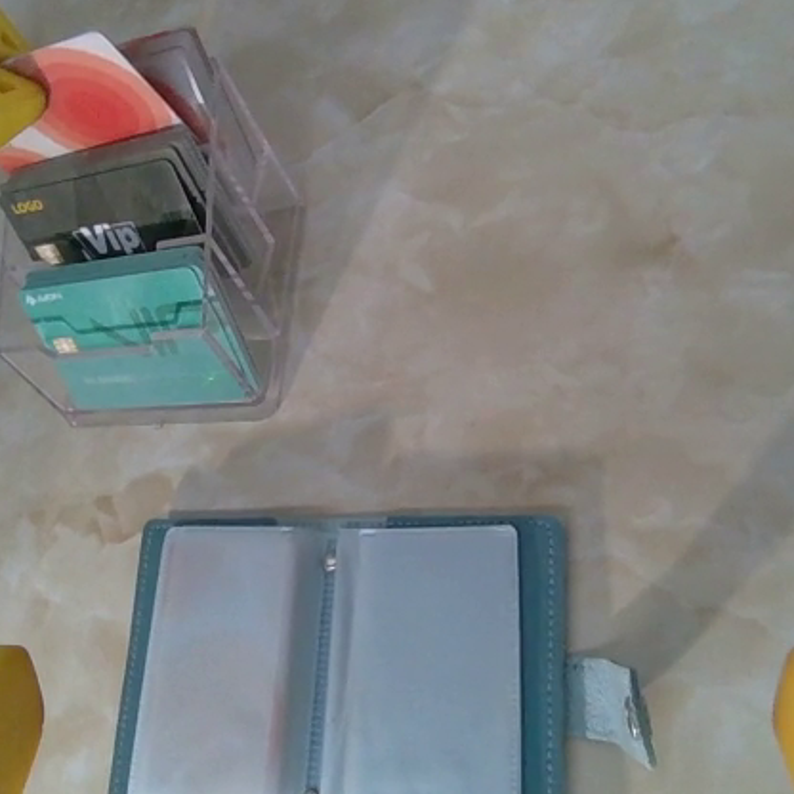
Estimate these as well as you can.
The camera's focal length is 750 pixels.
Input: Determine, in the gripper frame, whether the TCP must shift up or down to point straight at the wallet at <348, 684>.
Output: down
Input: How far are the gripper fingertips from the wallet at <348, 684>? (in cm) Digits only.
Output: 15.1
